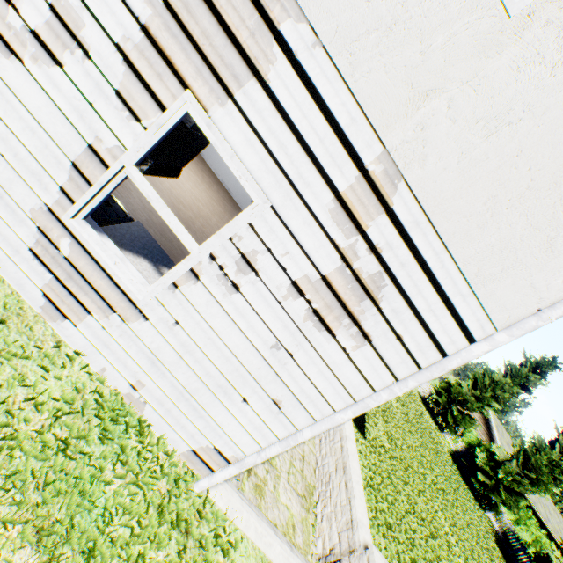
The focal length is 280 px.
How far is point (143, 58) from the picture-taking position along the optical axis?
81.9 inches

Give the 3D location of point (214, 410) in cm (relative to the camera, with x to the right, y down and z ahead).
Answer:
(-71, 136, 298)

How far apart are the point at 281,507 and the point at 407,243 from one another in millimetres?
4197

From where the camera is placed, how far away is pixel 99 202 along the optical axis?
8.19 feet

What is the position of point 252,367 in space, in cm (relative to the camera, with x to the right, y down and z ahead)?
(-29, 84, 277)

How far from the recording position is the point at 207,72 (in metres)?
2.06

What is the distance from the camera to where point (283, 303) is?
8.31 feet

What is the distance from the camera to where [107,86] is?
7.09ft

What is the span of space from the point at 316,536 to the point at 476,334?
13.7ft

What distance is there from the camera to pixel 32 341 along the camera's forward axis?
2705 mm

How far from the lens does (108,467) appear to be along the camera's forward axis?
103 inches

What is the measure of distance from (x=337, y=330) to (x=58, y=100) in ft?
9.73

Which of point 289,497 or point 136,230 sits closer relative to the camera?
point 136,230

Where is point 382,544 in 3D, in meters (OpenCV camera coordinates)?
(2.18, 5.68, 6.09)

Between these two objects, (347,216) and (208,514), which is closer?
(347,216)

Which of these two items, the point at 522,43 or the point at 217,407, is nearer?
the point at 522,43

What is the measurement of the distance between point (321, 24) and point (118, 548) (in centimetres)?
424

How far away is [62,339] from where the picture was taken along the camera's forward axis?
294 centimetres

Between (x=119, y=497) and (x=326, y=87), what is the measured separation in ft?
12.3

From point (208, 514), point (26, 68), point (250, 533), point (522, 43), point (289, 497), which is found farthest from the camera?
point (289, 497)

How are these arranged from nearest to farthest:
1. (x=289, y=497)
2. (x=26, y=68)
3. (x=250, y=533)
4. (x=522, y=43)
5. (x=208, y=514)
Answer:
1. (x=522, y=43)
2. (x=26, y=68)
3. (x=208, y=514)
4. (x=250, y=533)
5. (x=289, y=497)

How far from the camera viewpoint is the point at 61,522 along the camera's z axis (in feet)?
6.94

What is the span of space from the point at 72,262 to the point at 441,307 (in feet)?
11.0
